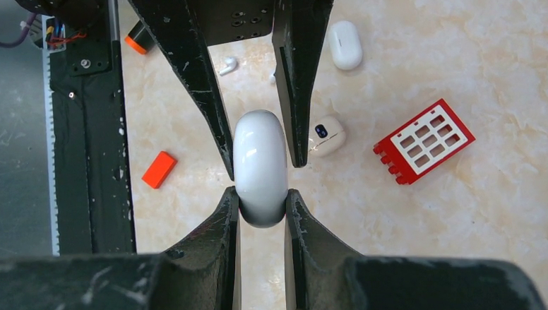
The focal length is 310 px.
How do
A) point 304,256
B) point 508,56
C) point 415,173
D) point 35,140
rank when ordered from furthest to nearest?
point 35,140, point 508,56, point 415,173, point 304,256

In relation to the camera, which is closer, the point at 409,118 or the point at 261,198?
the point at 261,198

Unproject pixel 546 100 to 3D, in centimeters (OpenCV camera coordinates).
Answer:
(34.9, -7.0, 38.5)

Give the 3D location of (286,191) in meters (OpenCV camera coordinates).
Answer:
(0.005, 0.016, 0.133)

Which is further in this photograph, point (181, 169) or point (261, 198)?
point (181, 169)

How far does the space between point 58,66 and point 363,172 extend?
0.495 metres

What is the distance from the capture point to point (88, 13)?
45.4 cm

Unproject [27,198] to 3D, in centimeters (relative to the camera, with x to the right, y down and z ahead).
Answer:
(-37.9, 6.8, 46.6)

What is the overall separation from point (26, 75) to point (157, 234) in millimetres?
338

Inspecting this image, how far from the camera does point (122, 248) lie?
442 mm

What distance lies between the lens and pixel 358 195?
406mm

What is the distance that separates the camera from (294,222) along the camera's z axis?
9.9 cm

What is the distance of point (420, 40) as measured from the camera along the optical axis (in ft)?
1.352

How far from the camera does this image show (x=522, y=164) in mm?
382

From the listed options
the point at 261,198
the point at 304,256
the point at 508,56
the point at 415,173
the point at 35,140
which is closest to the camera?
the point at 304,256

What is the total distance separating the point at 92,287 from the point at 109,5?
567mm

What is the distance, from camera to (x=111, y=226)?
44.8 cm

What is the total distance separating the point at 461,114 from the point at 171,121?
40.2cm

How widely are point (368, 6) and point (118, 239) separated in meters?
0.490

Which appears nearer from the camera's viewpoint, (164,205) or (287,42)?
(287,42)

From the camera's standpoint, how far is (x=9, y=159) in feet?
1.563

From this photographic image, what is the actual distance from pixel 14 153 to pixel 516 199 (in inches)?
28.46

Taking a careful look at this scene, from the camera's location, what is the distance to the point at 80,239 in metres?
0.447
